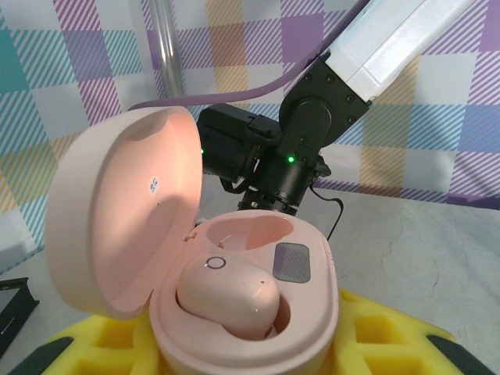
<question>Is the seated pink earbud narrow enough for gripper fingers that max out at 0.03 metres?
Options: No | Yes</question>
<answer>Yes</answer>
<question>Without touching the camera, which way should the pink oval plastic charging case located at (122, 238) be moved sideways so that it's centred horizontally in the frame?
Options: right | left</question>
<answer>right</answer>
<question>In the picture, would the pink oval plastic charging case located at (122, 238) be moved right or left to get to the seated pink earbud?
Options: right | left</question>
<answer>right</answer>
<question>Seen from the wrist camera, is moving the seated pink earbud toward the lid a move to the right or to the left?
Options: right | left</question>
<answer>left</answer>
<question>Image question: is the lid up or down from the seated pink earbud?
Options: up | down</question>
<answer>up</answer>
